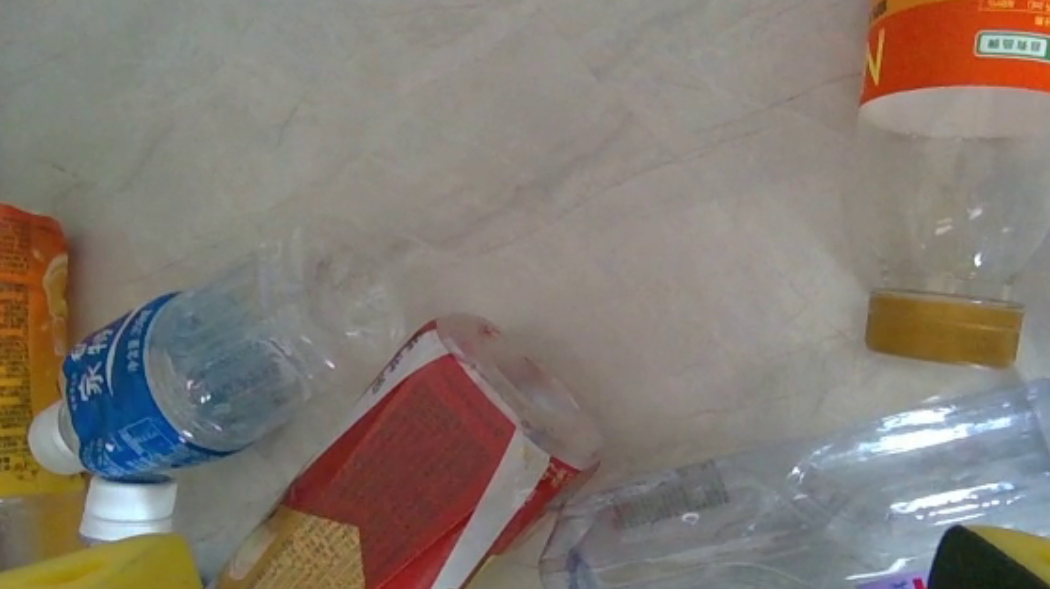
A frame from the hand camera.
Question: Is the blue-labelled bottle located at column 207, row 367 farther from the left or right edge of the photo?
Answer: right

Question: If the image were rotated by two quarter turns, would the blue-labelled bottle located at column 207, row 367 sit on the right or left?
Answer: right

